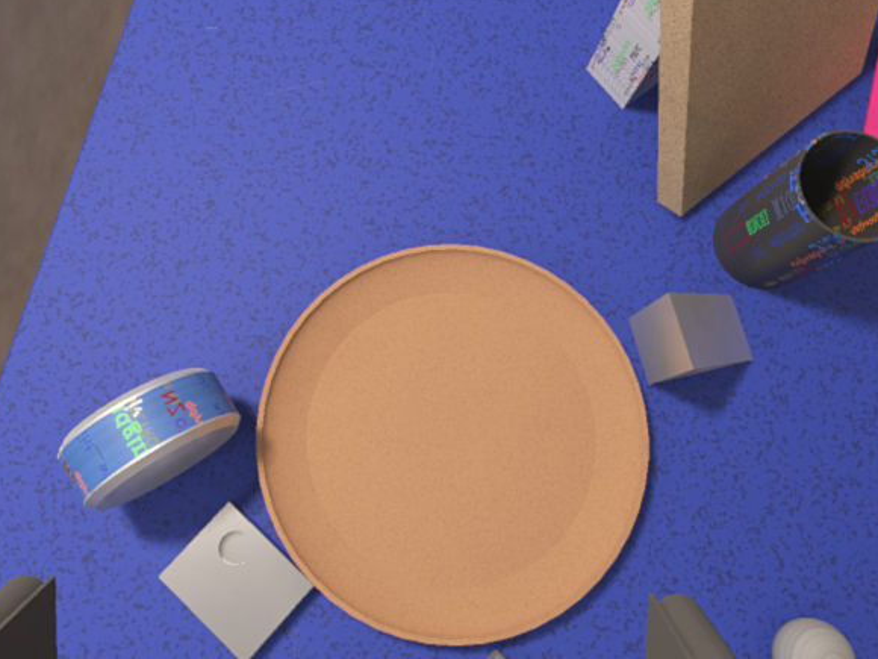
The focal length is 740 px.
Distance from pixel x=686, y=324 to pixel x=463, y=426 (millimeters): 136
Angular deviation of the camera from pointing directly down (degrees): 12
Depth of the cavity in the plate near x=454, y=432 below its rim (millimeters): 13
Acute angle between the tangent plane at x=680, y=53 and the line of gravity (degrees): 0
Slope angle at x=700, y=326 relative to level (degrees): 44
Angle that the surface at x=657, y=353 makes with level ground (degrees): 90
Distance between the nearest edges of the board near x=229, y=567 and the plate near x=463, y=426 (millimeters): 4
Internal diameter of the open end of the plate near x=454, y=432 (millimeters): 214
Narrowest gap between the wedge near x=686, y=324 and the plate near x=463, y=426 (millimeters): 12
